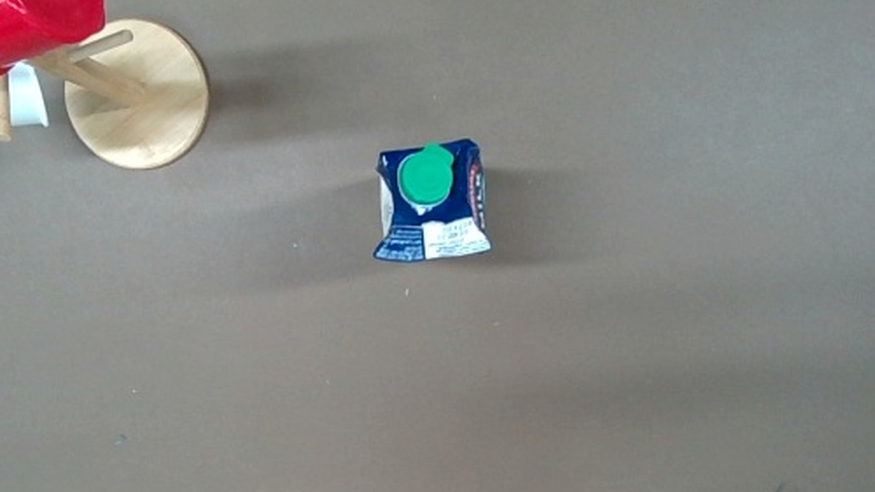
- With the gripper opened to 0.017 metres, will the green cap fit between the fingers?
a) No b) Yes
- a)
